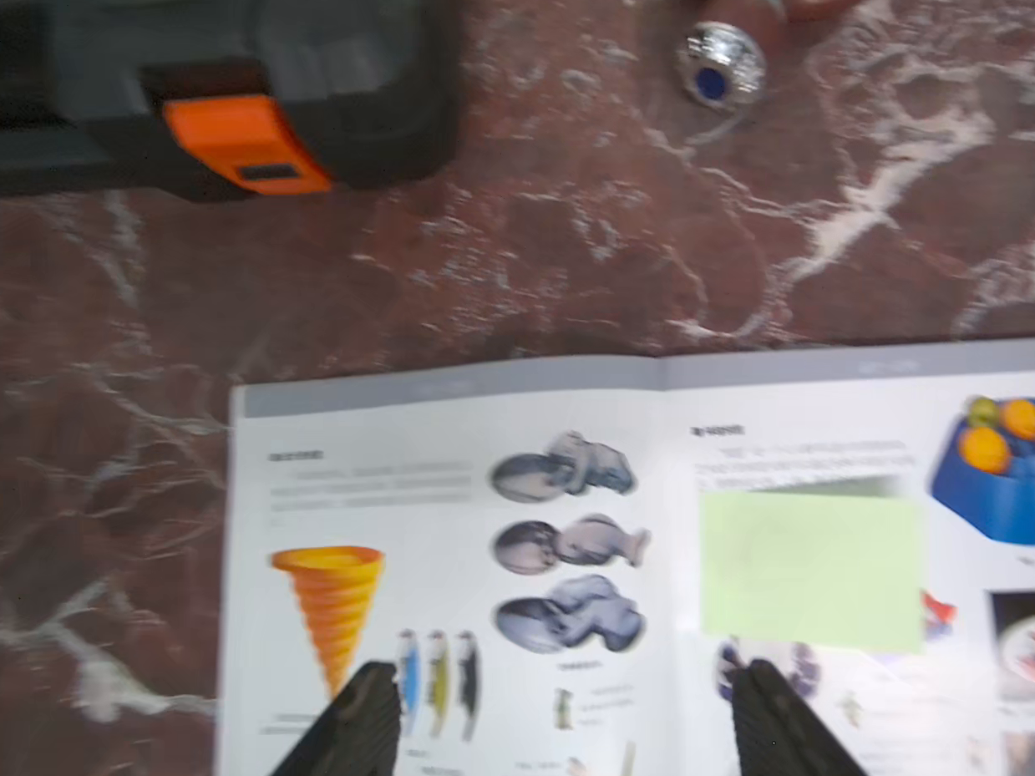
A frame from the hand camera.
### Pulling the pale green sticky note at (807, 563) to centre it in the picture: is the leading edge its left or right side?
left

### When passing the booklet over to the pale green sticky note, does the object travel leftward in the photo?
no

